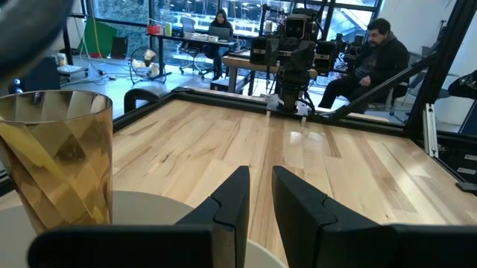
In 3D, how far are the fingertips from the cup at (x=73, y=129)?
Answer:
0.153 m
